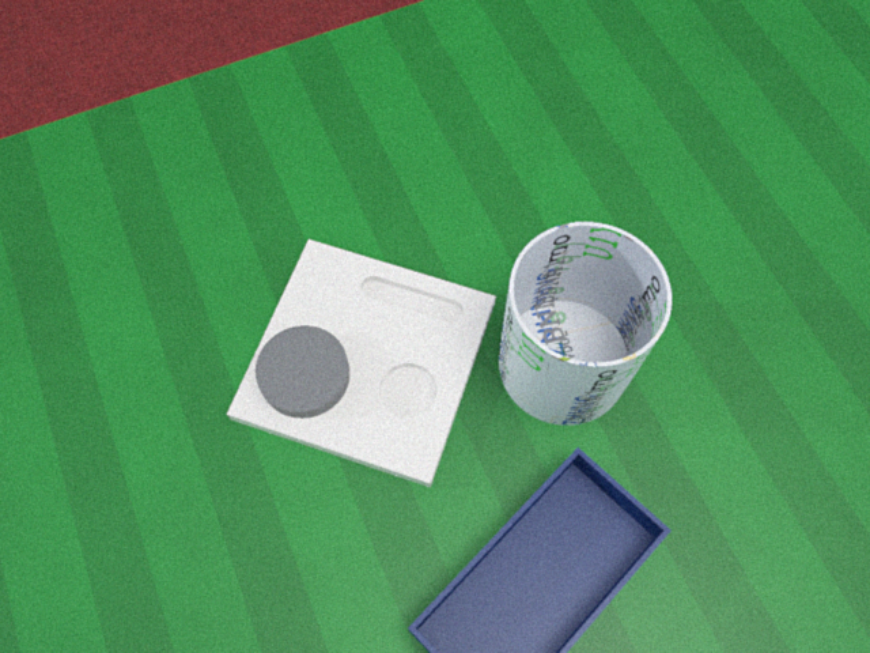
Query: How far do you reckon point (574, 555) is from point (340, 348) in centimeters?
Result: 13.7
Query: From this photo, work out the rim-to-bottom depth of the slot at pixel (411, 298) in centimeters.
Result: 0.5
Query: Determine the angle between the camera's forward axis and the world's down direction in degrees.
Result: 24
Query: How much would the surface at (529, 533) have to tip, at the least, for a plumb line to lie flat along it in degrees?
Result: 90
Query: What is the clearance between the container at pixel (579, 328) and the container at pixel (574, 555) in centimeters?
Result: 1.5
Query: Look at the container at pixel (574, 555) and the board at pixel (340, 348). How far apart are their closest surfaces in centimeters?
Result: 3.6
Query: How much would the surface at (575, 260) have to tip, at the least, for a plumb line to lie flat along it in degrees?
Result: 1
